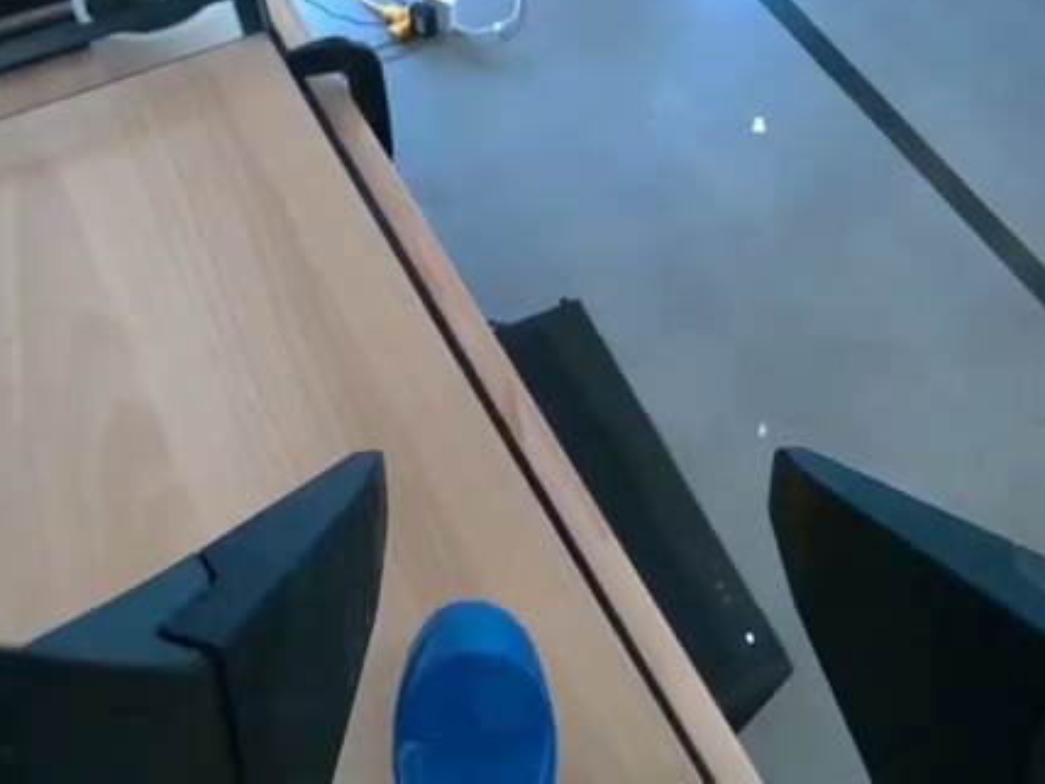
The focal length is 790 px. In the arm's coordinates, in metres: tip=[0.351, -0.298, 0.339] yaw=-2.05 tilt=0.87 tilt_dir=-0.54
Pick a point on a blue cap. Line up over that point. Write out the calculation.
Blue cap: at (470, 687)
Where the gripper would land: (527, 628)
Error right in the picture ≈ -0.015 m
Error up in the picture ≈ -0.015 m
Picture right, in the arm's axes = (cos(yaw), sin(yaw)) = (cos(-2.05), sin(-2.05)) = (-0.461, -0.887)
Picture up, in the arm's axes = (-sin(yaw), cos(yaw)) = (0.887, -0.461)
Move = error right * picture right + error up * picture up = -0.015 * (-0.461, -0.887) + (-0.015) * (0.887, -0.461) = (-0.006, 0.020) m
New position = tip + move = (0.351, -0.298) + (-0.006, 0.020) = (0.345, -0.278) m
Length of the move = sqrt((-0.006)^2 + 0.020^2) = 0.021 m
Already lined up (within 0.02 m)? 0.021 >= 0.02, so no
